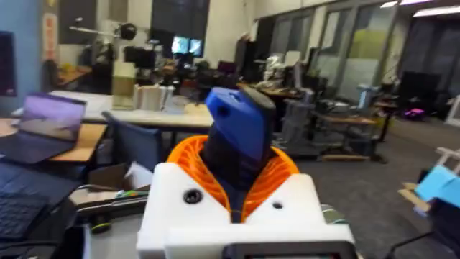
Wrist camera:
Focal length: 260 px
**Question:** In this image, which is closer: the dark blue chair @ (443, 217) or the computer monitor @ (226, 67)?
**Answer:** The dark blue chair

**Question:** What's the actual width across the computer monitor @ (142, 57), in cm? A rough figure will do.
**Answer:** 30 centimetres

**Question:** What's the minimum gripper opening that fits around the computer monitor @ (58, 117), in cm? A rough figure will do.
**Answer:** 22 centimetres

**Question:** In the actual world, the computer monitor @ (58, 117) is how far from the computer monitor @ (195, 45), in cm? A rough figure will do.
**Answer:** 563 centimetres

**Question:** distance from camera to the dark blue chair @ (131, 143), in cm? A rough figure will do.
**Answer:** 149 centimetres

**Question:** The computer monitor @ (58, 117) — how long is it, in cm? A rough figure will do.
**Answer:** 33 centimetres

